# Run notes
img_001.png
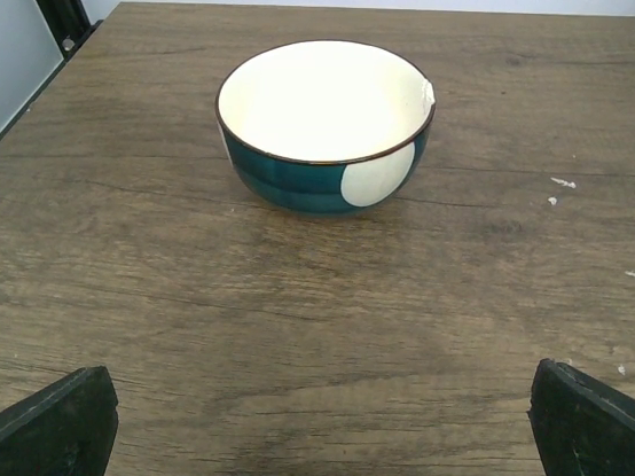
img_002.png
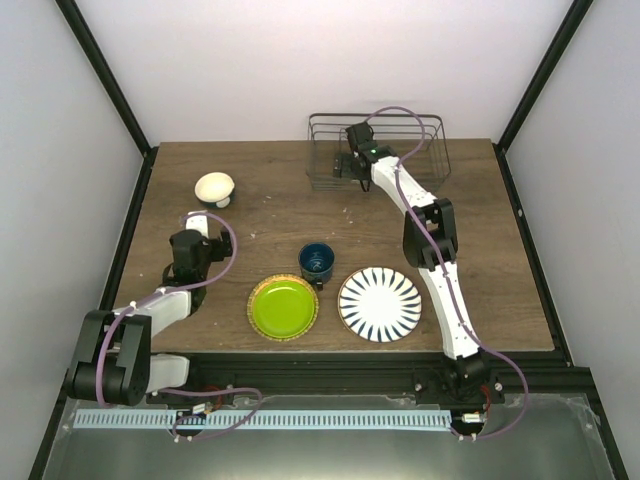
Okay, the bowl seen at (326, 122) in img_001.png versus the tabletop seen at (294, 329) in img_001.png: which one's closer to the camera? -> Should be the tabletop.
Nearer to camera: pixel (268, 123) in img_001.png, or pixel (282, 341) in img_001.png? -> Pixel (282, 341) in img_001.png is the nearer one.
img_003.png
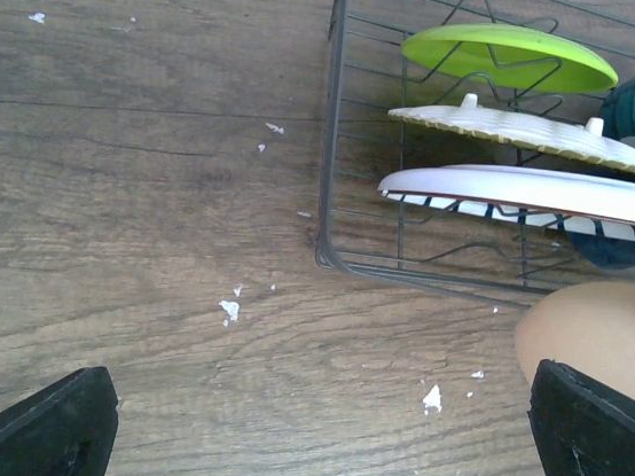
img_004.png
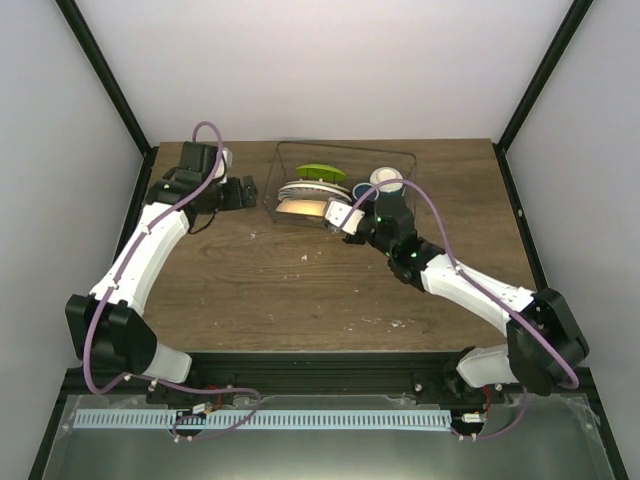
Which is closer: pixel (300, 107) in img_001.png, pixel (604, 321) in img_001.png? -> Closer: pixel (604, 321) in img_001.png
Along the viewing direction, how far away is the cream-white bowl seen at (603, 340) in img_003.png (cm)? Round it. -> Close to 16 cm.
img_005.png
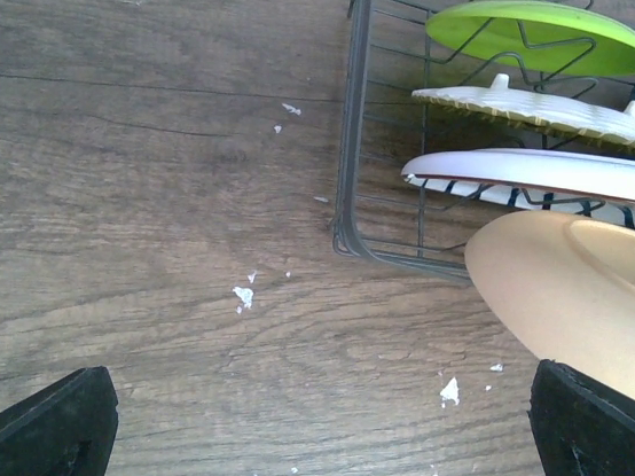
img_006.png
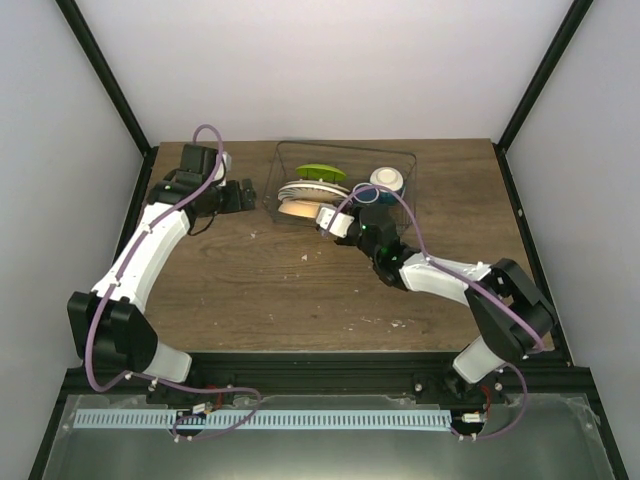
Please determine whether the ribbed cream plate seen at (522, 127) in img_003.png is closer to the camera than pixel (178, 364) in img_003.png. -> yep
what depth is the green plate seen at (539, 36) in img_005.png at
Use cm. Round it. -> I'd estimate 29 cm.
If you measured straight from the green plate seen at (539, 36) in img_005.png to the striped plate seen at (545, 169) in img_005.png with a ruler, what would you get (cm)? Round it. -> Somewhere around 16 cm.
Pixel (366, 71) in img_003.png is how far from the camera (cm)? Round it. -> Close to 38 cm.
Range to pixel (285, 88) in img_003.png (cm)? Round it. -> Maybe 35 cm.
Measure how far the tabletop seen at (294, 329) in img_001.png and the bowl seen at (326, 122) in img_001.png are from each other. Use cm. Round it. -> Around 13 cm, point to point.
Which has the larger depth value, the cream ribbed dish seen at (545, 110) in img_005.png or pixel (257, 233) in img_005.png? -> It's pixel (257, 233) in img_005.png.
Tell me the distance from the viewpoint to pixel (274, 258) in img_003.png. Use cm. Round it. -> Roughly 33 cm.
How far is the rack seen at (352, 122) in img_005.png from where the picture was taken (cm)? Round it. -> Looks like 22 cm.
